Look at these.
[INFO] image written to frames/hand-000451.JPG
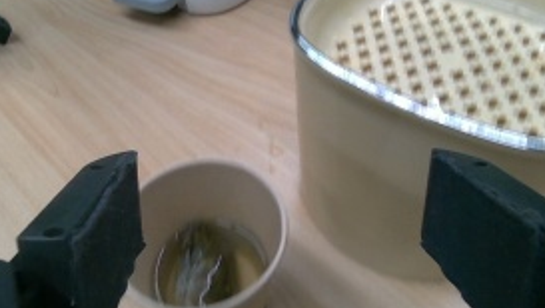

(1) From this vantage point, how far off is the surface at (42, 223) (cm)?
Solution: 6.8 cm
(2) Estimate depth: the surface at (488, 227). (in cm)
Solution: 8.3 cm
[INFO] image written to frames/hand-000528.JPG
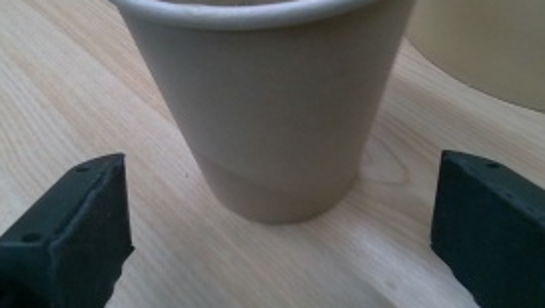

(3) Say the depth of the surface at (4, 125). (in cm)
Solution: 16.6 cm
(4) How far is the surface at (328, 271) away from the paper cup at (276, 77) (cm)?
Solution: 6.9 cm
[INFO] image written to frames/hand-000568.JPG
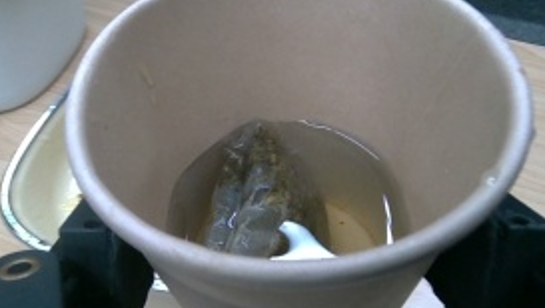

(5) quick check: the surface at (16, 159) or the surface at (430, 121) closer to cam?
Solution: the surface at (430, 121)
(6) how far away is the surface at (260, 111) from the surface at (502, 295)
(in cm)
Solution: 7.6 cm
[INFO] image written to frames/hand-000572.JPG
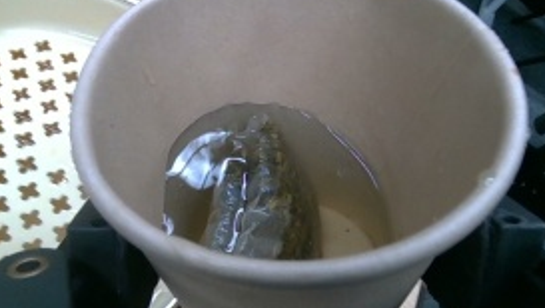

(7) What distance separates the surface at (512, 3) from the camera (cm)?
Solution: 200.9 cm
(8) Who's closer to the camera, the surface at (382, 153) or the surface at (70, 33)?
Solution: the surface at (382, 153)
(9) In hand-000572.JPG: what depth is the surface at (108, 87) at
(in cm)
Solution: 7.4 cm
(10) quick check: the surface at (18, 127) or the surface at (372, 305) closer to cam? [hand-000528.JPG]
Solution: the surface at (372, 305)
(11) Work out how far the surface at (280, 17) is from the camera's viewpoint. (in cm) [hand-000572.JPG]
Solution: 9.7 cm
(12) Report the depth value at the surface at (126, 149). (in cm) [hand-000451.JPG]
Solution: 31.5 cm
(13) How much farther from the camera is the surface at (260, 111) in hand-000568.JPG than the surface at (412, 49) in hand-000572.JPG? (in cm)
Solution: 3.7 cm
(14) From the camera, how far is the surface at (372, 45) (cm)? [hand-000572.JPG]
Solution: 9.6 cm
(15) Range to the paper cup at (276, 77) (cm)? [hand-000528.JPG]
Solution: 7.8 cm
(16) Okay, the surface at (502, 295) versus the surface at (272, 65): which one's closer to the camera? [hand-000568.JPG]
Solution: the surface at (502, 295)
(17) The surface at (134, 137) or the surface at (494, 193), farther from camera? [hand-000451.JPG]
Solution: the surface at (134, 137)
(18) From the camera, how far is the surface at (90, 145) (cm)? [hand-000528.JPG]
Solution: 15.8 cm
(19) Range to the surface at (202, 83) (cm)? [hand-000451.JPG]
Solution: 36.2 cm
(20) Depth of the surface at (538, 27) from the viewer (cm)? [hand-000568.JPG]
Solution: 161.8 cm
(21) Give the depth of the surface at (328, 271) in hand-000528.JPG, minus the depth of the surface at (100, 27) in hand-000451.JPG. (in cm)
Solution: -28.9 cm
